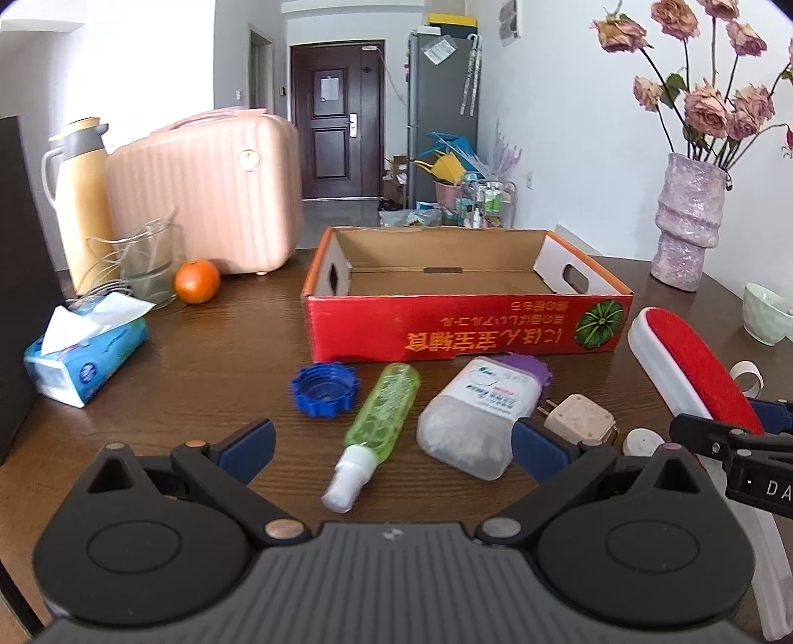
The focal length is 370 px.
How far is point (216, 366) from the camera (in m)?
0.34
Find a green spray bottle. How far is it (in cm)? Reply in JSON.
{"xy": [382, 421], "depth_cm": 24.0}
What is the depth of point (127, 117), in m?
1.94
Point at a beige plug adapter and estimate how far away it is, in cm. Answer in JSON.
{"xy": [580, 419], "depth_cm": 23.3}
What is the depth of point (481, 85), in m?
2.38
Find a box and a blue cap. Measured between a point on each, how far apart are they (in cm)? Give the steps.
Box: pixel (466, 327), depth ≈ 32.6 cm
Blue cap: pixel (325, 389), depth ≈ 29.7 cm
Gap in the image plane ≈ 13.1 cm
Depth gap = 32.6 - 29.7 = 2.9 cm
Total distance = sqrt(gap in the image plane^2 + depth gap^2) = sqrt(13.1^2 + 2.9^2) = 13.4 cm
